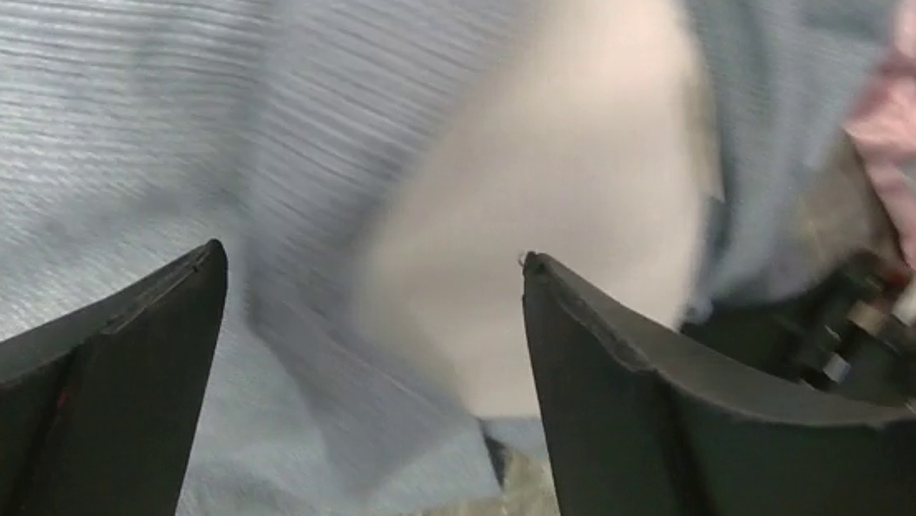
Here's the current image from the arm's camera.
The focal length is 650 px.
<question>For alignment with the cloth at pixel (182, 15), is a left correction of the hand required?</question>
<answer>Yep</answer>
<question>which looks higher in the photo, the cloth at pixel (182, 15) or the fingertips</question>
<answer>The cloth at pixel (182, 15)</answer>
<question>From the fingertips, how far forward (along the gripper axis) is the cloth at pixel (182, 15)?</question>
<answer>0.036 meters</answer>
